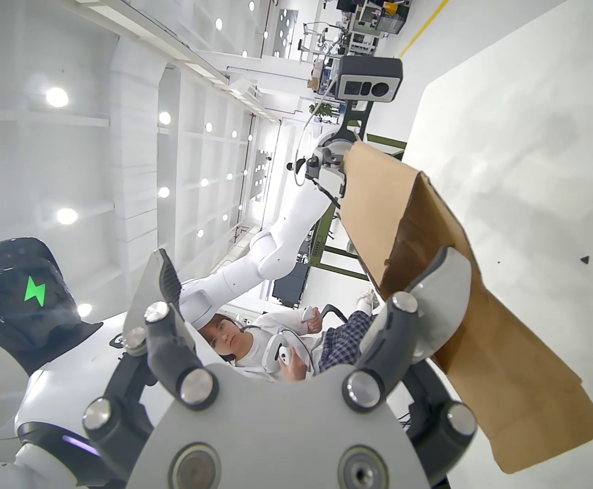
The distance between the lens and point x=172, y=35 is 11.1 ft.
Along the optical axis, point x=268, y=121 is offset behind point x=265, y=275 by 20.8 ft.
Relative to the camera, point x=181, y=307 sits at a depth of 1.8 ft.
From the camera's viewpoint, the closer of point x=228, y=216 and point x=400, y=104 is point x=400, y=104.
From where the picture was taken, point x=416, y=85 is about 6.1 ft away.
